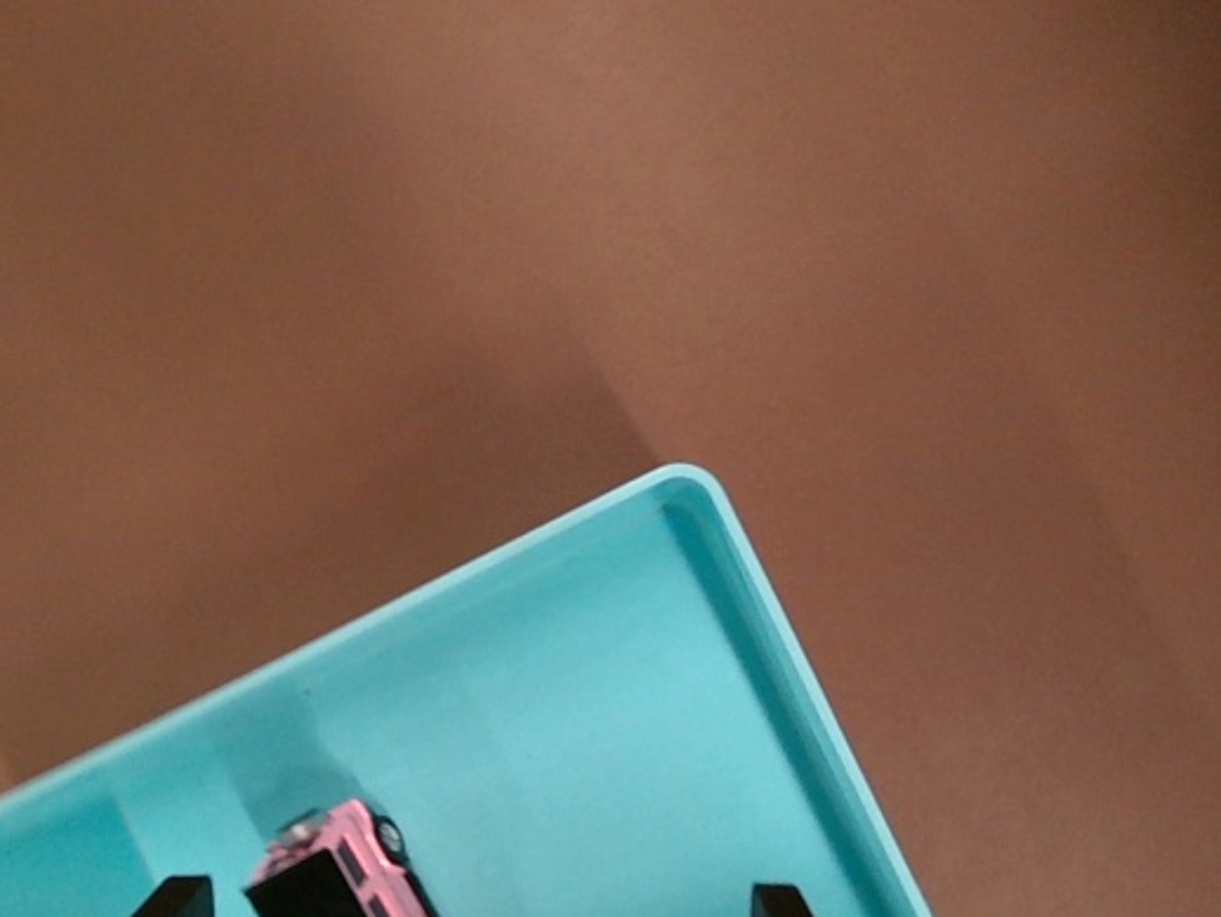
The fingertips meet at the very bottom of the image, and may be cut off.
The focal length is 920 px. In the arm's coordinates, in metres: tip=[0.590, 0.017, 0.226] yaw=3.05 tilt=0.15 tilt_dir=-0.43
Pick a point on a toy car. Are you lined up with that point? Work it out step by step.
Toy car: at (342, 906)
Spot straight below the gripper: (595, 673)
Gap right in the image ≈ -0.096 m
Gap up in the image ≈ -0.083 m
Image right, in the arm's axes = (cos(yaw), sin(yaw)) = (cos(3.05), sin(3.05)) = (-0.996, 0.091)
Image up, in the arm's axes = (-sin(yaw), cos(yaw)) = (-0.091, -0.996)
Move = gap right × image right + gap up × image up = -0.096 × (-0.996, 0.091) + (-0.083) × (-0.091, -0.996) = (0.103, 0.074) m
New position = tip + move = (0.590, 0.017) + (0.103, 0.074) = (0.693, 0.091) m
Length of the move = √(0.103² + 0.074²) = 0.127 m
Lined up (within 0.02 m)? 0.127 ≥ 0.02, so no
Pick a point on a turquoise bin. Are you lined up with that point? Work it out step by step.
Turquoise bin: at (588, 720)
Spot straight below the gripper: (595, 673)
Gap right in the image ≈ -0.003 m
Gap up in the image ≈ -0.020 m
Image right, in the arm's axes = (cos(yaw), sin(yaw)) = (cos(3.05), sin(3.05)) = (-0.996, 0.091)
Image up, in the arm's axes = (-sin(yaw), cos(yaw)) = (-0.091, -0.996)
Move = gap right × image right + gap up × image up = -0.003 × (-0.996, 0.091) + (-0.020) × (-0.091, -0.996) = (0.005, 0.020) m
New position = tip + move = (0.590, 0.017) + (0.005, 0.020) = (0.595, 0.037) m
Length of the move = √(0.005² + 0.020²) = 0.021 m
Lined up (within 0.02 m)? 0.021 ≥ 0.02, so no
